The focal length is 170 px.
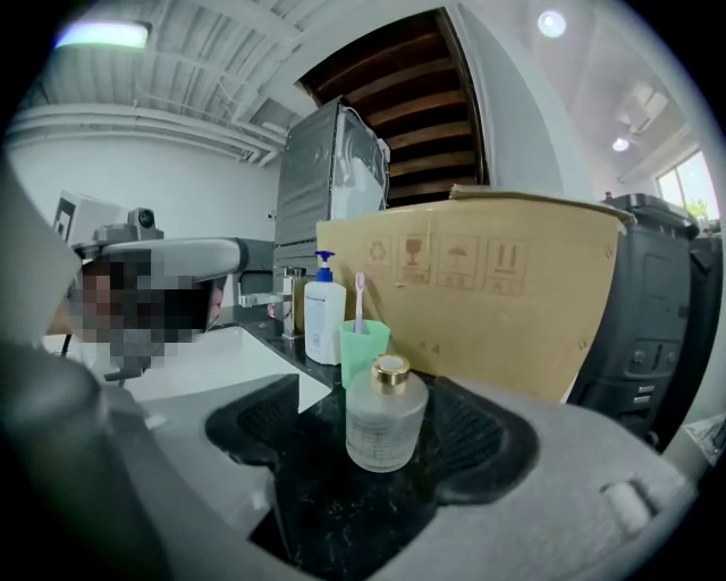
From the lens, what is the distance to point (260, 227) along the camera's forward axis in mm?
2104

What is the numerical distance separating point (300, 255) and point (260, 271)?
4.953 ft

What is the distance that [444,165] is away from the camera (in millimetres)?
1417

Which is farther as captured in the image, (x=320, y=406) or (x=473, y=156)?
(x=473, y=156)

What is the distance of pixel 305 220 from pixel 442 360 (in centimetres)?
83.8

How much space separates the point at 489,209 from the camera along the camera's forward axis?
16.8cm

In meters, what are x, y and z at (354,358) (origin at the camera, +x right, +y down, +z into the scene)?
(-0.012, 0.088, 0.209)

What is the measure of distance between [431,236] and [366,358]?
18.2cm

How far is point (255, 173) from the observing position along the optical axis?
1.907m

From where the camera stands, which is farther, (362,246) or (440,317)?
(362,246)

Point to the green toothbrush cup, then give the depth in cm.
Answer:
(364, 347), 20.4 cm

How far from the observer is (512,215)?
0.154 m

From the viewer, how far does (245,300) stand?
0.295 meters

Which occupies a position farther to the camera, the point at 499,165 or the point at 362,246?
the point at 499,165

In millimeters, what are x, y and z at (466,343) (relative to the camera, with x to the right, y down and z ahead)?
(148, 78, 219)

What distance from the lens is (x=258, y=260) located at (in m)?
1.960

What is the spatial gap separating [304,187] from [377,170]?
0.479 metres

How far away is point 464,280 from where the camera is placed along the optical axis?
0.674 ft
